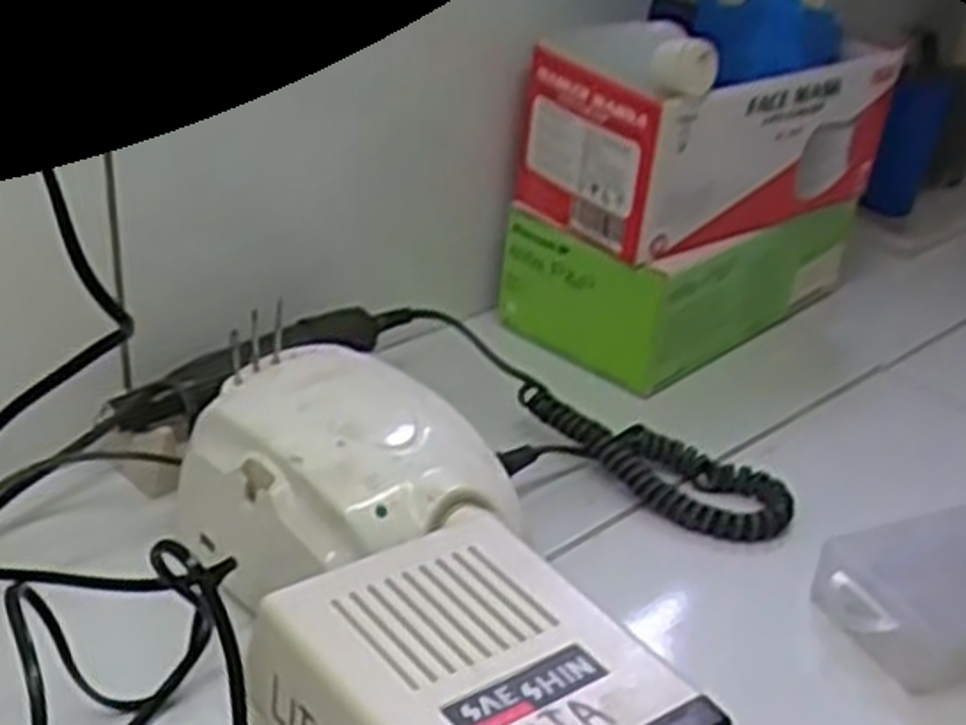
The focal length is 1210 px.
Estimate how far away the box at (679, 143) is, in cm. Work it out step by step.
Edge pixels: (523, 131), (874, 166)
True span: about 20.0 cm
Apparent span = sqrt((874 - 523)^2 + (166 - 131)^2) = 353 px
Depth = focal length * true span / apparent span = 1210 * 20.0 / 353 = 68.6 cm
